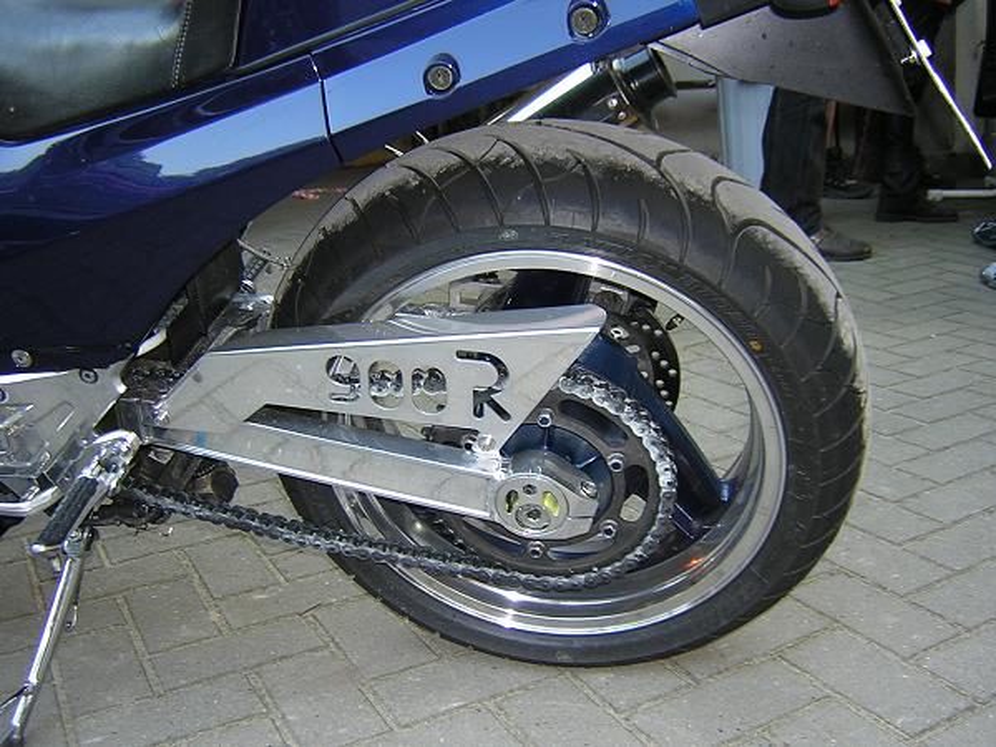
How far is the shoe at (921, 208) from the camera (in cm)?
395.4
